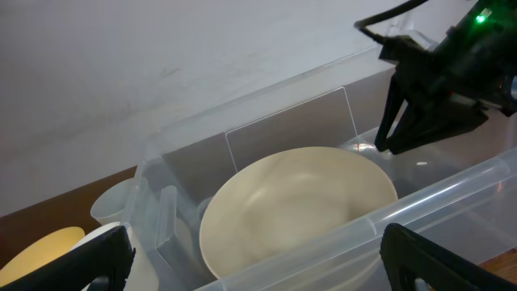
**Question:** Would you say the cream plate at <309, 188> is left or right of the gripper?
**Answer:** Right.

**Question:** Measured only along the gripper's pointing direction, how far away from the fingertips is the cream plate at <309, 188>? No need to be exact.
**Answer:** About 20 centimeters.

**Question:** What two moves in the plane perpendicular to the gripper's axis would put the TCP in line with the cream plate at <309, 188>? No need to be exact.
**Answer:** Right: 6 centimeters, down: 12 centimeters.

